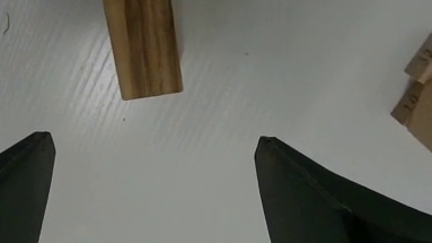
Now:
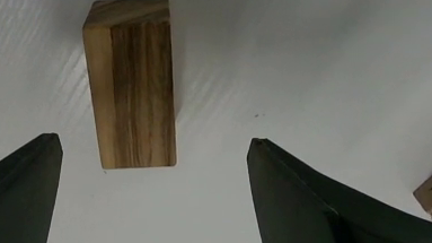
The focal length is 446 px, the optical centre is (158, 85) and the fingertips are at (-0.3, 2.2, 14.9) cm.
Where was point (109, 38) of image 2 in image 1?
out of view
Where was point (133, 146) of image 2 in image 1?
[146, 76]
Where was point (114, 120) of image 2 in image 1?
[129, 55]
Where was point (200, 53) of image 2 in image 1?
[195, 1]
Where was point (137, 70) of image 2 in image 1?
[144, 8]
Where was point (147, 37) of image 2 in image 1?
out of view
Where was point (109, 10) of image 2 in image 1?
out of view
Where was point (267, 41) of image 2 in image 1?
out of view
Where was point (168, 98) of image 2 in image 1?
[171, 32]
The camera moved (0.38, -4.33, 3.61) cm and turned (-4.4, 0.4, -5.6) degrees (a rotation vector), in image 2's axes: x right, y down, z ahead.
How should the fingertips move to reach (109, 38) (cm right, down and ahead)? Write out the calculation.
In image 1: out of view, so can't triangulate
Estimated depth ≈ 14.8 cm
Right of the camera = (x - centre x) * depth / focal length = (109 - 158) * 14.8 / 446 = -1.6 cm
Down from the camera = (y - centre y) * depth / focal length = (38 - 85) * 14.8 / 446 = -1.6 cm
From the fingertips = (right, down, depth) - fingertips = (-1.6, -1.6, 14.8) - (-0.3, 2.2, 14.9) = (-1.3, -3.8, -0.1) cm
Is that point where the fingertips would close? no
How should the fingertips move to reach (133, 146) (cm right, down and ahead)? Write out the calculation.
In image 1: (146, 76)
Lens distortion: small
Corrected for the turn = (146, 76) rotated by (4.4, -0.4, 5.6) degrees = (145, 40)
Shift in y = 40 - 146 = -106 px
Pixels from centre = 40 - 85 = -45 px
Depth = (focal length * move down - pixels from centre * move ahead) / shift = (446 * (-4.33) - (-45) * 3.61) / (-106) = (-1931.18 - (-162.45)) / (-106) = -1768.73 / (-106) = 16.7 cm
Right of the camera = (x - centre x) * depth / focal length = (133 - 158) * 16.7 / 446 = -0.9 cm
Down from the camera = (y - centre y) * depth / focal length = (146 - 85) * 16.7 / 446 = 2.3 cm
From the fingertips = (right, down, depth) - fingertips = (-0.9, 2.3, 16.7) - (-0.3, 2.2, 14.9) = (-0.6, 0.1, 1.8) cm
Is that point where the fingertips would close? maybe
